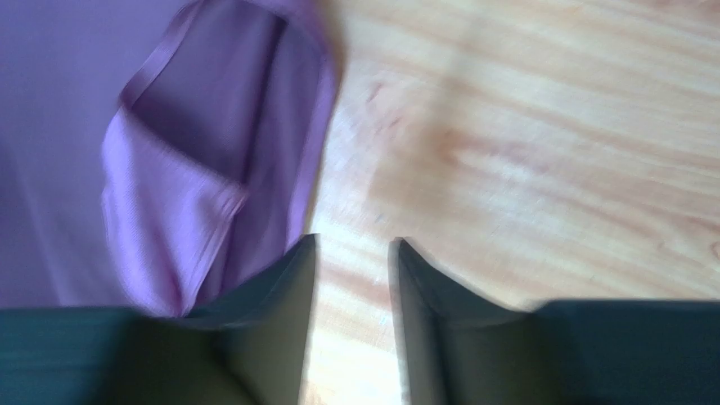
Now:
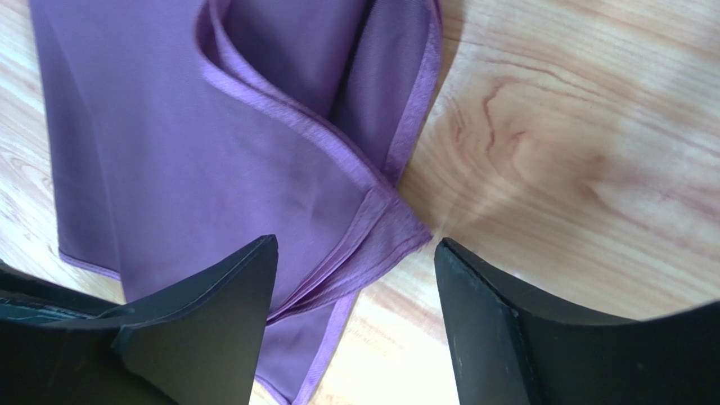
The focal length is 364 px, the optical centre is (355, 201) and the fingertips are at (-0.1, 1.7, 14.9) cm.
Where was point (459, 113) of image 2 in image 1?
[352, 113]
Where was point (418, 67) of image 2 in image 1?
[317, 89]
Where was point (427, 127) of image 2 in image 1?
[331, 129]
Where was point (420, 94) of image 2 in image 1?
[321, 108]
